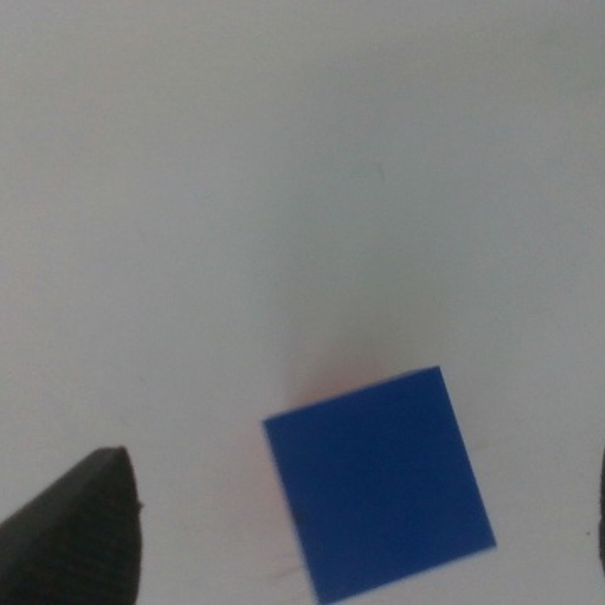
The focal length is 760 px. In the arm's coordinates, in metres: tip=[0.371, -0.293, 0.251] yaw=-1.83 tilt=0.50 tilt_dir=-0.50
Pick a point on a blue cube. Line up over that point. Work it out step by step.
Blue cube: pixel (380, 481)
Where the gripper would land: (306, 438)
Error right in the picture ≈ 0.018 m
Error up in the picture ≈ -0.010 m
Picture right, in the arm's axes = (cos(yaw), sin(yaw)) = (cos(-1.83), sin(-1.83)) = (-0.256, -0.967)
Picture up, in the arm's axes = (-sin(yaw), cos(yaw)) = (0.967, -0.256)
Move = error right × picture right + error up × picture up = 0.018 × (-0.256, -0.967) + (-0.010) × (0.967, -0.256) = (-0.014, -0.015) m
New position = tip + move = (0.371, -0.293) + (-0.014, -0.015) = (0.357, -0.308) m
Length of the move = √((-0.014)² + (-0.015)²) = 0.021 m
Lined up already (within 0.02 m)? 0.021 ≥ 0.02, so no
